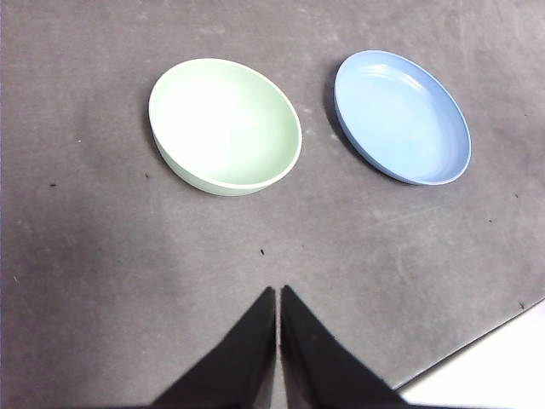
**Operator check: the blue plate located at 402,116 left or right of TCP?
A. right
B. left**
A

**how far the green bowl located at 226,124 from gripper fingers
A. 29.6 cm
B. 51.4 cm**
A

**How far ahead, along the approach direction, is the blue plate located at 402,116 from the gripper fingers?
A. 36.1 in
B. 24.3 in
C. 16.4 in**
C

